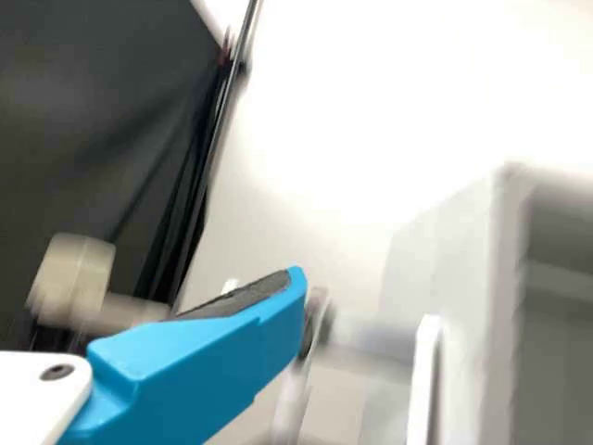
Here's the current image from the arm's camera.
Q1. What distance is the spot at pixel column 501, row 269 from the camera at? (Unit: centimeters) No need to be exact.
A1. 41 centimeters

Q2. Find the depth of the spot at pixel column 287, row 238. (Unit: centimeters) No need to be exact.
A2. 116 centimeters

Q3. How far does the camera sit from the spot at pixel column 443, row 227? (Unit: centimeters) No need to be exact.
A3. 54 centimeters

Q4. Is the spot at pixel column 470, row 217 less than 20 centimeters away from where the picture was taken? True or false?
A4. false

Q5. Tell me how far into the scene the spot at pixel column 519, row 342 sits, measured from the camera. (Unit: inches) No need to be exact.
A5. 25 inches

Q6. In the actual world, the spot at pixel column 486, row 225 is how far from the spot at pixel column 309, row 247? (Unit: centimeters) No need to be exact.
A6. 73 centimeters

